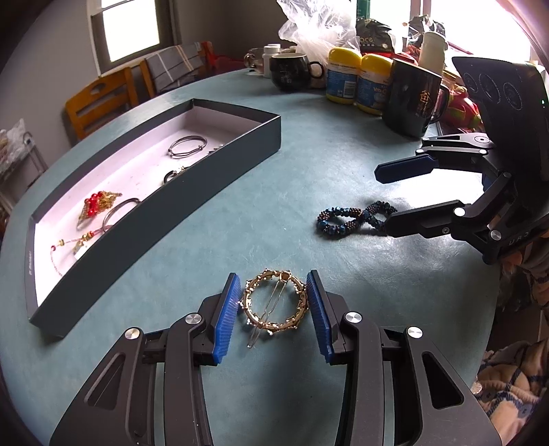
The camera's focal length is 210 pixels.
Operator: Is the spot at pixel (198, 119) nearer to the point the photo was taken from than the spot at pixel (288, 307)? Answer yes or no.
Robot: no
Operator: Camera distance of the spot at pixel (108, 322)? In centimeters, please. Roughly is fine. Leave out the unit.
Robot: 11
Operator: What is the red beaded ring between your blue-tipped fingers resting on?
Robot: The beaded ring is gold, not red; it's on the table.
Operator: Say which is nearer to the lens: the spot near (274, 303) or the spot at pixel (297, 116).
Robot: spot near (274, 303)
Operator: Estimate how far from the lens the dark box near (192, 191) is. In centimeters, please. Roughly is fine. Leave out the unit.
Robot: 15
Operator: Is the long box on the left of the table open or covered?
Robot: The long box is open at the top, with jewellery visible inside.
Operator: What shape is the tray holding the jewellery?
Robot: A long rectangle.
